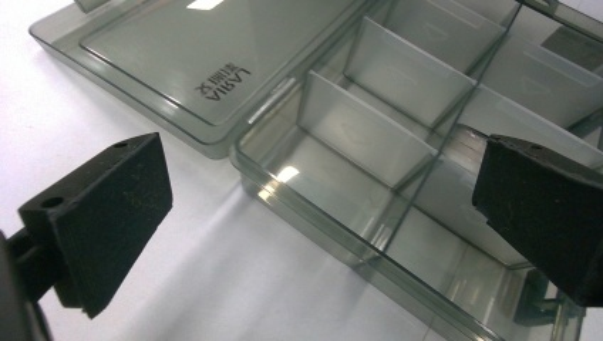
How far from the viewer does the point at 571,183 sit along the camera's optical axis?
0.06 meters

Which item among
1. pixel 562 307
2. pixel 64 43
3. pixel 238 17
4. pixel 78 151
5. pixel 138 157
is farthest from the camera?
pixel 238 17

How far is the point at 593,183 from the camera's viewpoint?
6.1 cm

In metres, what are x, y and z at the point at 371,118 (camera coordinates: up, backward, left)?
(0.022, -0.130, -0.029)

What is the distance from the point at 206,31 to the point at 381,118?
131 millimetres

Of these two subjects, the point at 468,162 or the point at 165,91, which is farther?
the point at 165,91

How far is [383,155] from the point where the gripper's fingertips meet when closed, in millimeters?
48

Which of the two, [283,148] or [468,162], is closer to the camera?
[468,162]

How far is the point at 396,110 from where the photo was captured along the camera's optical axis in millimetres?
181

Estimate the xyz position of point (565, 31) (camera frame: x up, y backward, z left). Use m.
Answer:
(0.084, -0.185, -0.159)

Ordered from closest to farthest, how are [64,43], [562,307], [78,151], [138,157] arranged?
[138,157] < [562,307] < [78,151] < [64,43]

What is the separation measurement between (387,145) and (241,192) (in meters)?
0.07

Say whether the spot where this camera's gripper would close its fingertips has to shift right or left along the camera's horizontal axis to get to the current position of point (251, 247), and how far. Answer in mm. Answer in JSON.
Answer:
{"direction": "left", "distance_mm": 27}

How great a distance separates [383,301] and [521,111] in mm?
105

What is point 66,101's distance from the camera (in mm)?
159

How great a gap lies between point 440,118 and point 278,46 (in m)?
0.11

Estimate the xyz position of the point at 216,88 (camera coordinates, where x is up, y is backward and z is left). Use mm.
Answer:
(45, -170, 47)

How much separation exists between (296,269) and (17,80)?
0.573 feet

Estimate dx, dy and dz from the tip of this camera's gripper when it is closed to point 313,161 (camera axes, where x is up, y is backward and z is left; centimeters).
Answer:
(0.0, -5.2, -0.2)

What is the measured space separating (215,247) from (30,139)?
0.10 meters

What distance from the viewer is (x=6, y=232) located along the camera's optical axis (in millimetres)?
128

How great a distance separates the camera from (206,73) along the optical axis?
175 mm

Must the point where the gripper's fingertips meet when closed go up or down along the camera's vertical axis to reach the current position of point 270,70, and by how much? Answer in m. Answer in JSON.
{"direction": "up", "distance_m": 0.054}

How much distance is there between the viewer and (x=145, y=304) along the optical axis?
0.404 feet

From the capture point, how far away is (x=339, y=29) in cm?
15.2

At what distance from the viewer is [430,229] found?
151mm

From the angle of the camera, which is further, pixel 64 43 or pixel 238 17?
pixel 238 17
